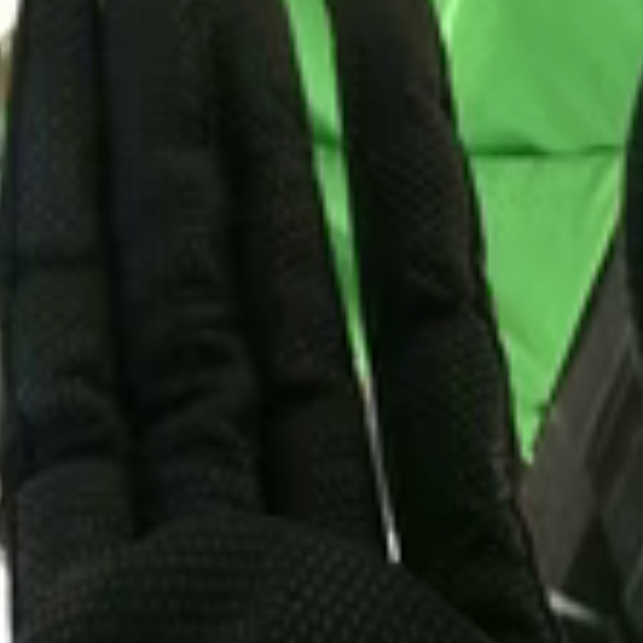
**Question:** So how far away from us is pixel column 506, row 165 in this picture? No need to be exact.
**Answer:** around 1.54 m

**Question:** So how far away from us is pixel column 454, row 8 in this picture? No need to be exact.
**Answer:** around 1.41 m

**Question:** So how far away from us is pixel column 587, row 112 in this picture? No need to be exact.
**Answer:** around 1.49 m

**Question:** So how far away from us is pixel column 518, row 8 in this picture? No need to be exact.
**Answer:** around 1.41 m

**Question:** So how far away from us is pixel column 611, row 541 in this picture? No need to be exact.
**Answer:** around 2.75 m

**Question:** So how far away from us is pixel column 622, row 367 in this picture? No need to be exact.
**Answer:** around 2.75 m

